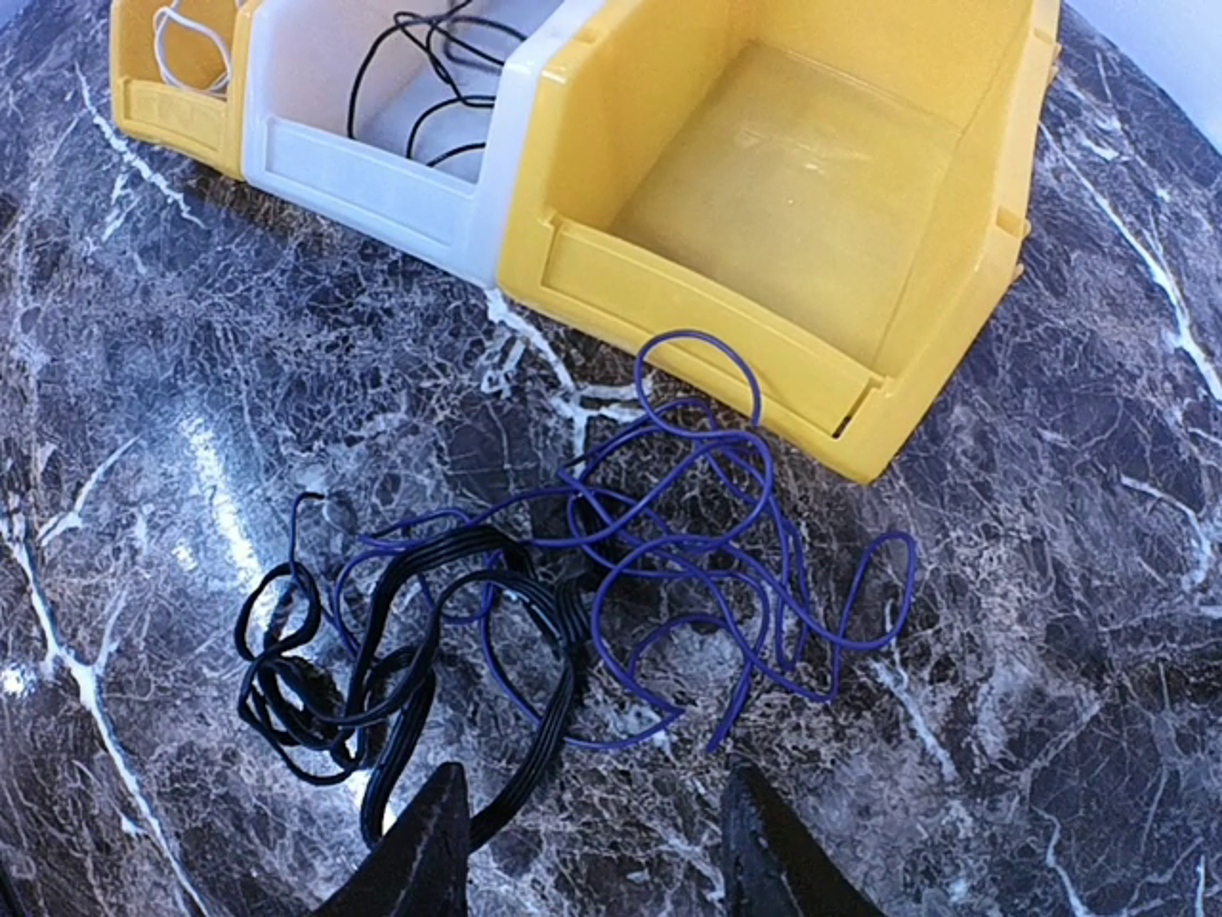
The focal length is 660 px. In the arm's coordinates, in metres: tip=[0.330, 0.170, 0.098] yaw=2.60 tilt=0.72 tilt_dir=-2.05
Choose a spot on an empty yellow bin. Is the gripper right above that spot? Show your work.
Empty yellow bin: pixel (802, 172)
Going straight down, the gripper lands at: (614, 725)
Error right in the picture ≈ 0.072 m
Error up in the picture ≈ 0.185 m
Picture right, in the arm's axes = (cos(yaw), sin(yaw)) = (cos(2.60), sin(2.60)) = (-0.857, 0.516)
Picture up, in the arm's axes = (-sin(yaw), cos(yaw)) = (-0.516, -0.857)
Move = error right × picture right + error up × picture up = 0.072 × (-0.857, 0.516) + 0.185 × (-0.516, -0.857) = (-0.157, -0.121) m
New position = tip + move = (0.330, 0.170) + (-0.157, -0.121) = (0.173, 0.049) m
Length of the move = √((-0.157)² + (-0.121)²) = 0.198 m
Lined up (within 0.02 m)? 0.198 ≥ 0.02, so no
